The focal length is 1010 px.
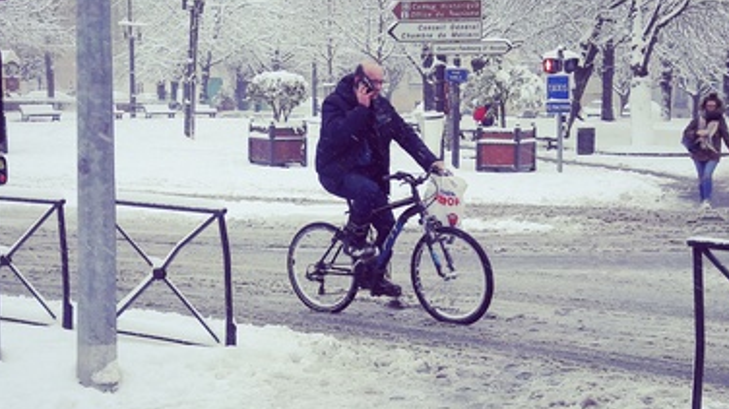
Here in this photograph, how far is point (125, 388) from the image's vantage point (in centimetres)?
597

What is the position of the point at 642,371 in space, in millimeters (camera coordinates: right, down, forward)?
(1835, 1101, 6645)

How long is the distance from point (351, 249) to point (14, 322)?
8.90 feet

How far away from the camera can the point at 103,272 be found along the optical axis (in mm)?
6038

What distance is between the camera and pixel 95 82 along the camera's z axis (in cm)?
588

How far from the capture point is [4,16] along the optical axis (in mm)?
47244

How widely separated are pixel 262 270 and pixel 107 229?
433 cm

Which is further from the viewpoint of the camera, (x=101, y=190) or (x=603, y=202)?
(x=603, y=202)

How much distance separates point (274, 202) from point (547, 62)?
849cm

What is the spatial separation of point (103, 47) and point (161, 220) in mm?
7654

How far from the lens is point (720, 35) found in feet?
97.9

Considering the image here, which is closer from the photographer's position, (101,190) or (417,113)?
(101,190)

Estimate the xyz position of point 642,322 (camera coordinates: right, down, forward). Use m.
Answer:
(2.24, 0.95, 8.11)

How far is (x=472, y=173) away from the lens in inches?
857

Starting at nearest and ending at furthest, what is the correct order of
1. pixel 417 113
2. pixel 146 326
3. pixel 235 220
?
pixel 146 326, pixel 235 220, pixel 417 113

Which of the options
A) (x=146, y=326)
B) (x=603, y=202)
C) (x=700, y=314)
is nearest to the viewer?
(x=700, y=314)

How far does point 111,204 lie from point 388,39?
32.0 m

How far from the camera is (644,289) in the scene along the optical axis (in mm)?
9476

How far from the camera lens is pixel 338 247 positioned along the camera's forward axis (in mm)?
8375

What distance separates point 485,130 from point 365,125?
1423 centimetres

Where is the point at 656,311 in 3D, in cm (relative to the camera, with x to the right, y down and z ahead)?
(247, 91, 856)

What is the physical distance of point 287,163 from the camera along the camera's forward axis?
22.7 meters

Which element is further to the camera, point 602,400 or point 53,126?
point 53,126
